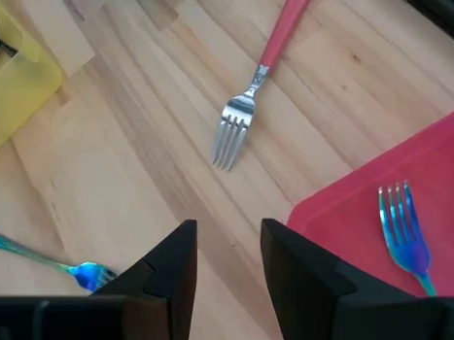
So how far away from us is the red tray at x=438, y=166 in this picture? Measure in centimeters. Answer in a sentence. Looking through the camera, the red tray at x=438, y=166 is about 23.7 centimetres away.
sideways offset the red tray at x=438, y=166 vs gripper
Measure in centimeters. Answer in a sentence. Centering the tool tip on the red tray at x=438, y=166 calls for a sideways translation of 16.8 centimetres to the right.
